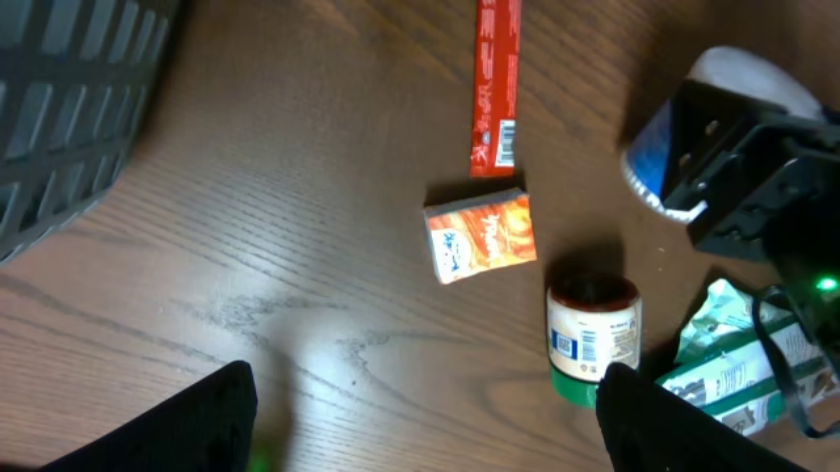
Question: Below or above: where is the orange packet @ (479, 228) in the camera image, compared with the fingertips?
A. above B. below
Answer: A. above

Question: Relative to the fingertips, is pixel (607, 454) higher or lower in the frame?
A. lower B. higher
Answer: A. lower

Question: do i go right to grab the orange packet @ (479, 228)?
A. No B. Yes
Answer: B. Yes

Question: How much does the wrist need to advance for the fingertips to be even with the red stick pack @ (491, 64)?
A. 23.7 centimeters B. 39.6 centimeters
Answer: A. 23.7 centimeters

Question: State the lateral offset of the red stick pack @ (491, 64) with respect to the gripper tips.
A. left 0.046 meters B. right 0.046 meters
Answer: B. right 0.046 meters

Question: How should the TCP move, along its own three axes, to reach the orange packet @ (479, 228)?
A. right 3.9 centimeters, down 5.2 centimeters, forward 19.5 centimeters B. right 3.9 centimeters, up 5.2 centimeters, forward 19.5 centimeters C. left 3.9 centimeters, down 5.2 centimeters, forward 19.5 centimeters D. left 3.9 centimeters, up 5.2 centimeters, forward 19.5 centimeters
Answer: A. right 3.9 centimeters, down 5.2 centimeters, forward 19.5 centimeters

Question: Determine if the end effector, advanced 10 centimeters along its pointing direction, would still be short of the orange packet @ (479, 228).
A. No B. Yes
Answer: B. Yes

